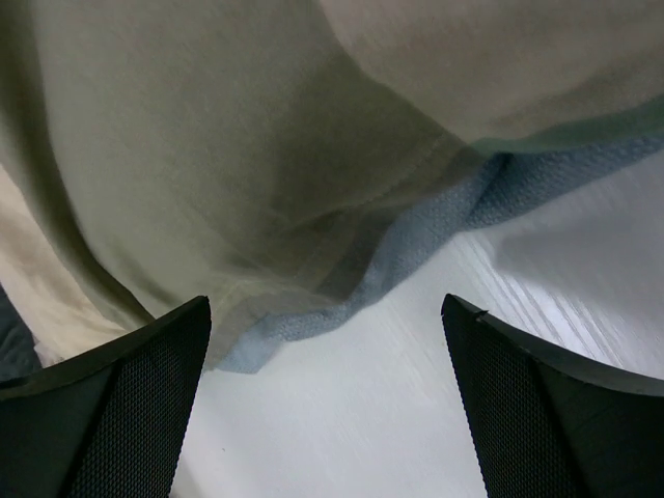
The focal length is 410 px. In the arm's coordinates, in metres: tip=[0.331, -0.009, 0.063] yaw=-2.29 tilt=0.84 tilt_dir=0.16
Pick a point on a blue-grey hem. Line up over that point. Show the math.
Blue-grey hem: at (415, 250)
Going straight down, the gripper lands at: (324, 306)
Gap right in the picture: about 0.019 m
Gap up in the picture: about 0.018 m
Picture right, in the arm's axes = (cos(yaw), sin(yaw)) = (cos(-2.29), sin(-2.29)) = (-0.659, -0.752)
Picture up, in the arm's axes = (-sin(yaw), cos(yaw)) = (0.752, -0.659)
Move = gap right * picture right + gap up * picture up = 0.019 * (-0.659, -0.752) + 0.018 * (0.752, -0.659) = (0.001, -0.026) m
Target = tip + move = (0.331, -0.009) + (0.001, -0.026) = (0.332, -0.035) m
Length of the move = sqrt(0.001^2 + (-0.026)^2) = 0.026 m
Lined up already (within 0.02 m)? 0.026 >= 0.02, so no
